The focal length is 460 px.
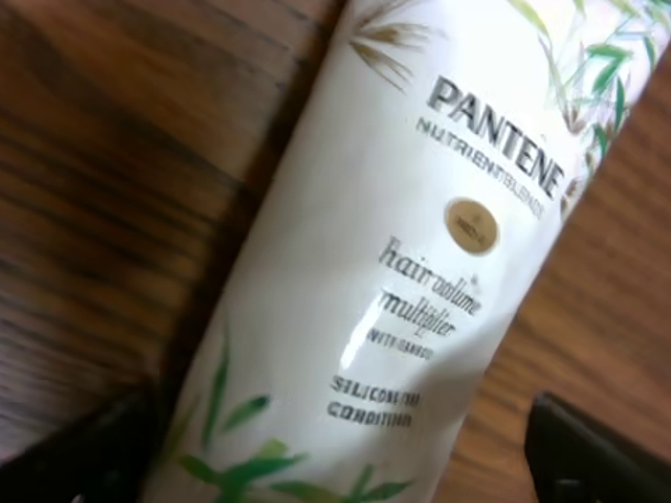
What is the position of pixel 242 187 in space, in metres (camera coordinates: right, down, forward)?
(-0.019, -0.013, 0.095)

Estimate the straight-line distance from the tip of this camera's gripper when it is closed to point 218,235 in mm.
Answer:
45

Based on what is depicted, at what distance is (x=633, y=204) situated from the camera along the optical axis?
0.437ft

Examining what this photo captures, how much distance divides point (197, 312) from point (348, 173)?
1.92 inches

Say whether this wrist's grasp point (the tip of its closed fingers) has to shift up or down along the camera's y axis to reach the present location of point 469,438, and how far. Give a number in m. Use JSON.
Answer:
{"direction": "down", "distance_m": 0.020}

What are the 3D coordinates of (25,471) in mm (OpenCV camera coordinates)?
(-42, 30, 61)

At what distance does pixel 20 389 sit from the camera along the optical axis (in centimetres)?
8.9

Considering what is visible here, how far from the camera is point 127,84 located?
8.4cm

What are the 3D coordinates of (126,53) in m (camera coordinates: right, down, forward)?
(-0.038, -0.036, 0.083)

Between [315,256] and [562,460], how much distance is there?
5.3 cm

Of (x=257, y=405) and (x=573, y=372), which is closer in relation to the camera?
(x=257, y=405)

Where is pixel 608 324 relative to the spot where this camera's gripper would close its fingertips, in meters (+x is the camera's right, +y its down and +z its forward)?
(0.086, -0.012, 0.046)

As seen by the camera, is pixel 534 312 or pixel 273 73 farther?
pixel 534 312

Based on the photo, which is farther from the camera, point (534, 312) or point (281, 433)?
point (534, 312)

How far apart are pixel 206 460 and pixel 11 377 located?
4.6 cm

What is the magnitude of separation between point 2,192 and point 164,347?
0.042 metres

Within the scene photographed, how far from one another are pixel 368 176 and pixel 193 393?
0.157 feet

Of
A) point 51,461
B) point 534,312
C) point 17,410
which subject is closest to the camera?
point 51,461

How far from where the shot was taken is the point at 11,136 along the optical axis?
8.0cm

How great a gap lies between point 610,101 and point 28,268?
0.363 ft

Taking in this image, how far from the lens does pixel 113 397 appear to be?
0.096 m

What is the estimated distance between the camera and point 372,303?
68 mm

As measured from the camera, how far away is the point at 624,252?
0.136m

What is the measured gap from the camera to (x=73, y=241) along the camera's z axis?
0.284 feet

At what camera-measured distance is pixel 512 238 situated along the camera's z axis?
7.4 centimetres

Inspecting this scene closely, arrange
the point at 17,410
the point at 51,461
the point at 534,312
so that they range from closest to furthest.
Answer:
1. the point at 51,461
2. the point at 17,410
3. the point at 534,312

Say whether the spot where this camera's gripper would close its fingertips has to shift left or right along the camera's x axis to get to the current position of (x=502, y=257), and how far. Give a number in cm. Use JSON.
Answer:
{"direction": "right", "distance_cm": 2.8}
